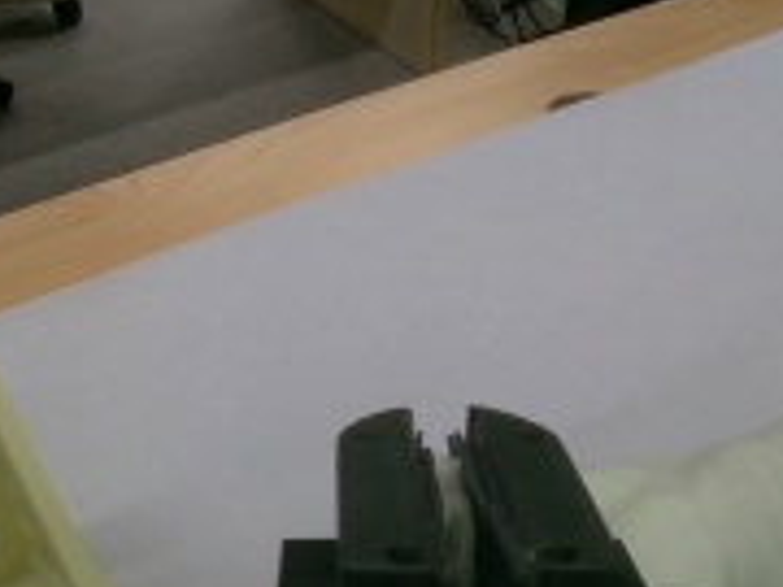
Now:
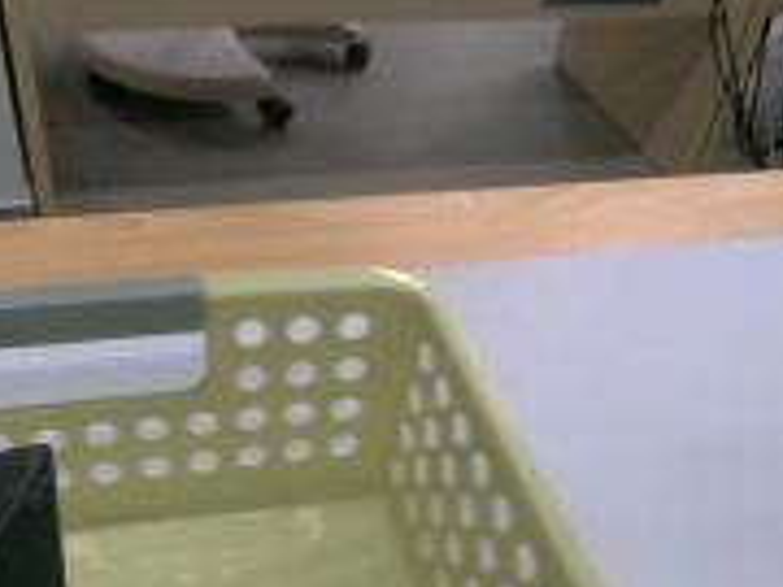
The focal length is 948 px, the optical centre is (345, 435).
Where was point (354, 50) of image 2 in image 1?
[62, 5]
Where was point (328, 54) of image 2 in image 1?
[37, 15]
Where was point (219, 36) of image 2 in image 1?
out of view
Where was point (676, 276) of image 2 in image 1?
[339, 223]
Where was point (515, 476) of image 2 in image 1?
[73, 582]
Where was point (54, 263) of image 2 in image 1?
out of view
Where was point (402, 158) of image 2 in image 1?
[140, 110]
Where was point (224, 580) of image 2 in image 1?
out of view
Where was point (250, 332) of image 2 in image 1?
out of view
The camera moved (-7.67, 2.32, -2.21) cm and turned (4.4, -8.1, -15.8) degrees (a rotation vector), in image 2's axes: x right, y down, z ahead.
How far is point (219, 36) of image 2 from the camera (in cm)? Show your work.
In image 1: out of view, so can't triangulate
Depth ≈ 178.5 cm
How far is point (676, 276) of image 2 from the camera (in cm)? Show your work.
In image 1: (339, 223)
Lens distortion: small
With the camera's turn undone = (339, 223) rotated by (-4.4, 8.1, 15.8) degrees = (520, 320)
Disparity in x = 520 − 676 = -156 px
Pixels from centre = 520 − 345 = 175 px
Depth = (focal length × move right − pixels from centre × move ahead) ÷ disparity = (948 × (-7.67) − 175 × (-2.21)) ÷ (-156) = (-7271.16 − (-386.75)) ÷ (-156) = -6884.41 ÷ (-156) = 44.1 cm
